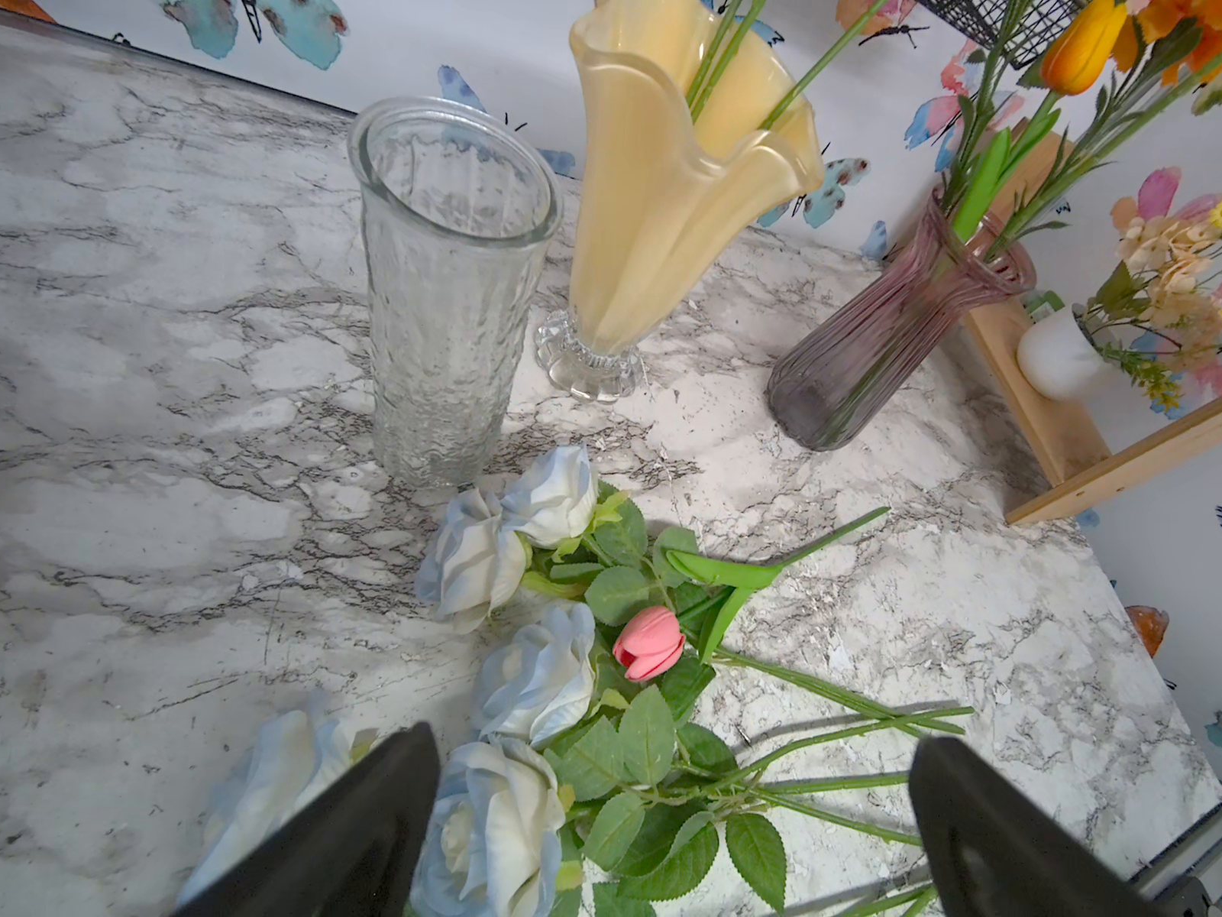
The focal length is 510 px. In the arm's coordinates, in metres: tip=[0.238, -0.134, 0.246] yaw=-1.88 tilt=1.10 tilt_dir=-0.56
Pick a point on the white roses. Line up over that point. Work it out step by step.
White roses: at (535, 676)
Spot straight below the gripper: (510, 797)
Offset right in the picture ~ 0.004 m
Offset up in the picture ~ 0.046 m
Picture right, in the arm's axes = (cos(yaw), sin(yaw)) = (cos(-1.88), sin(-1.88)) = (-0.304, -0.953)
Picture up, in the arm's axes = (-sin(yaw), cos(yaw)) = (0.953, -0.304)
Move = offset right * picture right + offset up * picture up = 0.004 * (-0.304, -0.953) + 0.046 * (0.953, -0.304) = (0.043, -0.018) m
New position = tip + move = (0.238, -0.134) + (0.043, -0.018) = (0.281, -0.152) m
Length of the move = sqrt(0.043**2 + (-0.018)**2) = 0.047 m
Lined up before moving (within 0.02 m)? 0.047 >= 0.02, so no
